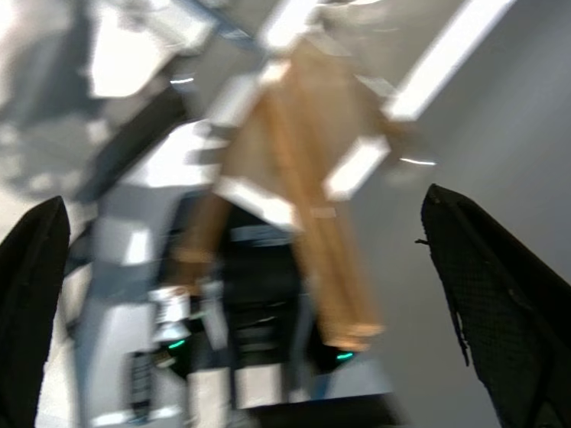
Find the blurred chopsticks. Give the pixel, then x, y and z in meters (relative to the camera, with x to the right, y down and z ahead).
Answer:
(331, 261), at (0.019, 0.021, 0.221)

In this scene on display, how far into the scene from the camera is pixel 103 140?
77.4cm

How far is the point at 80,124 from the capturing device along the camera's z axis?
0.75m

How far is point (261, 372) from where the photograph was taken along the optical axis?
0.76 metres

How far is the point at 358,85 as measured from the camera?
24.1cm

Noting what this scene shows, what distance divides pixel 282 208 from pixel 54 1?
0.60 metres

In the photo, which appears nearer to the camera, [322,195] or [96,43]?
[322,195]

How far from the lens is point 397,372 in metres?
0.21

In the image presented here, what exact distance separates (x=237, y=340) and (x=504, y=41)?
59.9 cm

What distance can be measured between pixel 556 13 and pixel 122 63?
0.64 m

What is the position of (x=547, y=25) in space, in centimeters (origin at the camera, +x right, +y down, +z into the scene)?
(10.5, -7.6, 22.2)

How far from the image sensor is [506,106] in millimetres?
230

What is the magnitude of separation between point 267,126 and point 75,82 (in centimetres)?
59.1

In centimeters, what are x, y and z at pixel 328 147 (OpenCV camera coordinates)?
(2.0, -3.3, 25.1)

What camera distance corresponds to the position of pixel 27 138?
2.421 feet

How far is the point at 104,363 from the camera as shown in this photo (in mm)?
668

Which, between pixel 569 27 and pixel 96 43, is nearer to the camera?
pixel 569 27
